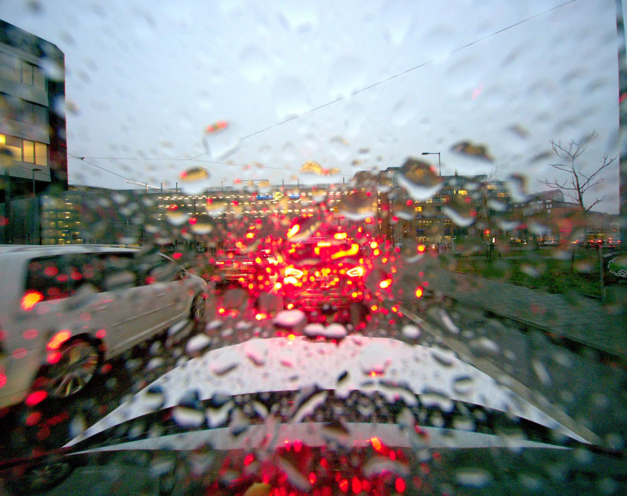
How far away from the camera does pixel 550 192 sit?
875 centimetres

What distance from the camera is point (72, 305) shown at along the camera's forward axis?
247cm

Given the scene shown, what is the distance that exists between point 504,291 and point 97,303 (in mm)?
8821

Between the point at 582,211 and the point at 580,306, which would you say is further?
the point at 582,211

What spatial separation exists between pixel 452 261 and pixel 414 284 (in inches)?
367

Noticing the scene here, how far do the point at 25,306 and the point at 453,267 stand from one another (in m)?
15.1

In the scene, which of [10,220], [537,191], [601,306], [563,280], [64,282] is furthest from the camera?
[10,220]

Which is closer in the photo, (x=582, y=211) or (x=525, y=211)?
(x=582, y=211)

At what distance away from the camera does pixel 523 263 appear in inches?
521

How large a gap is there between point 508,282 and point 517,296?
6.33 feet

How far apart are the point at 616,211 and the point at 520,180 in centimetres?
1063

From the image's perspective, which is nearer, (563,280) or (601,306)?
(601,306)

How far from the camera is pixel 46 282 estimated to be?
225 centimetres

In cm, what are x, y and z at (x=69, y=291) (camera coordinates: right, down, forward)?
(-260, 46, 245)

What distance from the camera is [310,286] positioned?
476 centimetres

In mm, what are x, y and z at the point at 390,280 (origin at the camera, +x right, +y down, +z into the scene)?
(3161, 1434, 10198)

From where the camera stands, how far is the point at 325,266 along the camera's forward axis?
4820mm

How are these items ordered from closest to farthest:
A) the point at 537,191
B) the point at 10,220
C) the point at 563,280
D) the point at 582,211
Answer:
the point at 563,280
the point at 582,211
the point at 537,191
the point at 10,220

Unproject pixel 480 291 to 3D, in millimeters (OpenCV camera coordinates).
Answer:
(4846, 1315, 6986)

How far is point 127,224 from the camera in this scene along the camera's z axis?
1333 inches

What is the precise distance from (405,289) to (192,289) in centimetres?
671

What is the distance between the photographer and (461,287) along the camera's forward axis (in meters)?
7.66

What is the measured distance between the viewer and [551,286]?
6.89 meters
